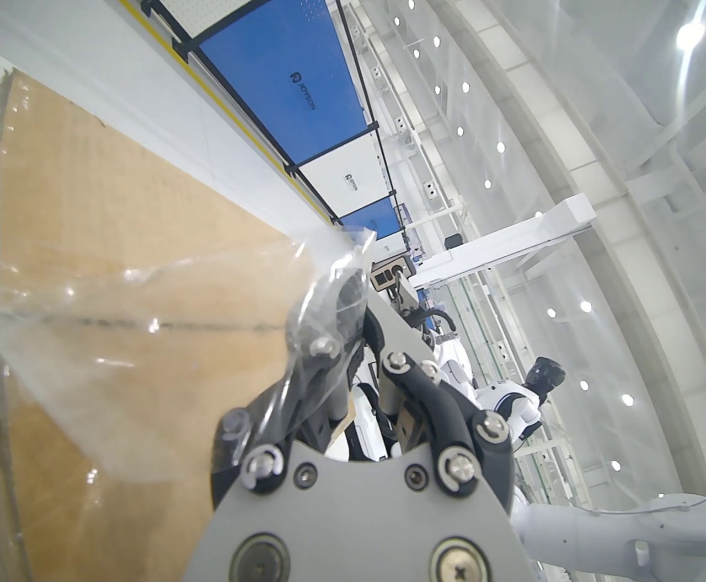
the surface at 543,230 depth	527.8 cm.
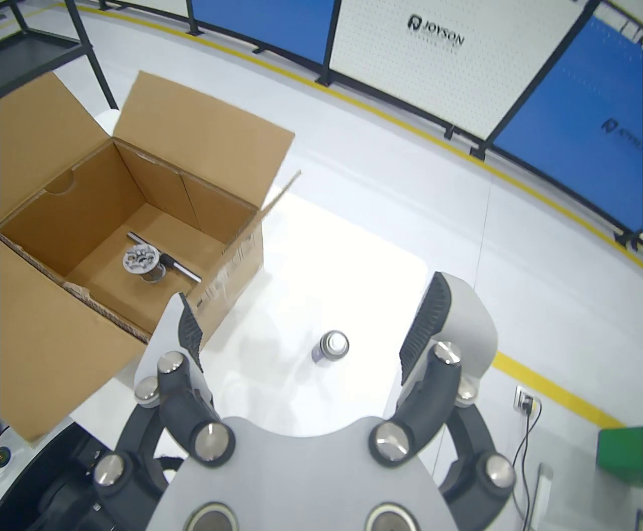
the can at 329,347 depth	35.0 cm.
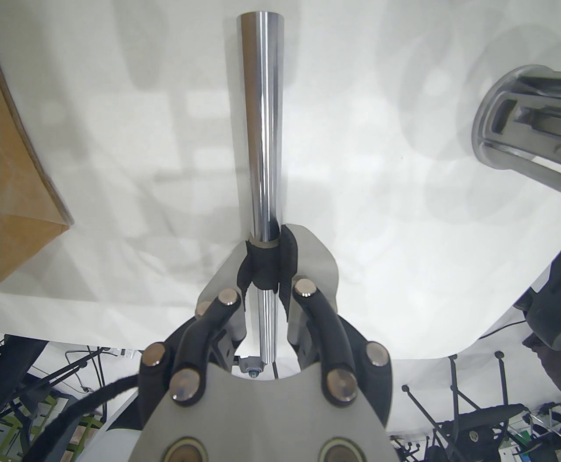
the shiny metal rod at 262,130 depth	8.3 cm.
